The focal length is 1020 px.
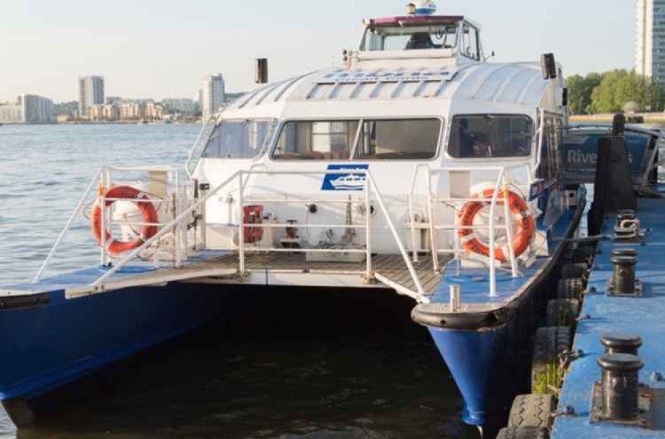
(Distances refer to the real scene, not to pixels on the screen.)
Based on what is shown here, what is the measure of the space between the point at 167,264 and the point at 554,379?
403cm

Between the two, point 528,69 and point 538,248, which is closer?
point 538,248

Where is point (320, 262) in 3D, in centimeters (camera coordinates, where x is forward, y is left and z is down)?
(1016, 12, 43)

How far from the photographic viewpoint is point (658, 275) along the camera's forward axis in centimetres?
923

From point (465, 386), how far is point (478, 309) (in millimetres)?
735

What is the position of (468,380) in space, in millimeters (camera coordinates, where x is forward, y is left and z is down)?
(7848, -1039, 1233)

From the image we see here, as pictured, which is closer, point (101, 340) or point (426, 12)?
point (101, 340)

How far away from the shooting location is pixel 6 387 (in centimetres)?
880

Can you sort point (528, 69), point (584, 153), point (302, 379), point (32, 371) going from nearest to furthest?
point (32, 371) → point (302, 379) → point (528, 69) → point (584, 153)

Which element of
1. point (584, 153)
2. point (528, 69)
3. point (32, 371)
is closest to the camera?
point (32, 371)

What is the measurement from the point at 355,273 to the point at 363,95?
2711 millimetres

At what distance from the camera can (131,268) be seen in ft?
32.4

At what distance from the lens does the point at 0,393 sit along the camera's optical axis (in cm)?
882

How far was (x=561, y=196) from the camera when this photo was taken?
1458cm

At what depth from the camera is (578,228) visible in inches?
587

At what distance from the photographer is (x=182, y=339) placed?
1121 cm

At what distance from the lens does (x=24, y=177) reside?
4350 cm

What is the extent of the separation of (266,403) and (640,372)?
446 cm

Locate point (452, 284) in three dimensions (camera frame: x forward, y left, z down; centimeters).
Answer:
(851, -100, 54)

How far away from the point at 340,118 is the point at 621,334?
5.73 meters

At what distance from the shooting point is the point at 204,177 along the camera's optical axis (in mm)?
11500

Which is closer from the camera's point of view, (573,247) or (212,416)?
(212,416)

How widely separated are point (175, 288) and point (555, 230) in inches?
193
